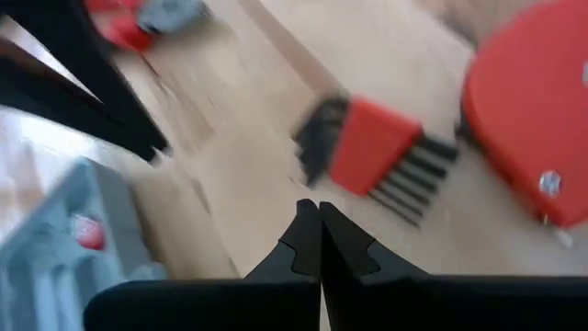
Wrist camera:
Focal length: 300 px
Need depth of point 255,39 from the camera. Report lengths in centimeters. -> approximately 16.1 cm
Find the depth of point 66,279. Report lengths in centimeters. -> approximately 16.7 cm
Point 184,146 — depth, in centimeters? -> approximately 17.2 cm
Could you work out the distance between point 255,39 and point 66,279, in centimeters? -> approximately 17.1 cm
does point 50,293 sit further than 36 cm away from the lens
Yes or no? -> no
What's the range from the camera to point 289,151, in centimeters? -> approximately 13.9 cm
